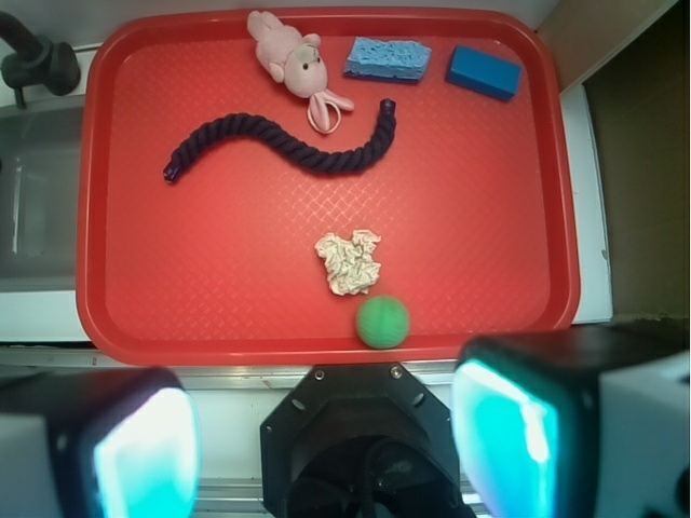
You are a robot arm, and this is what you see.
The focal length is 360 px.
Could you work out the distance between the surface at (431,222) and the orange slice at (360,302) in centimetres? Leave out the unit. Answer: Can't see any orange slice
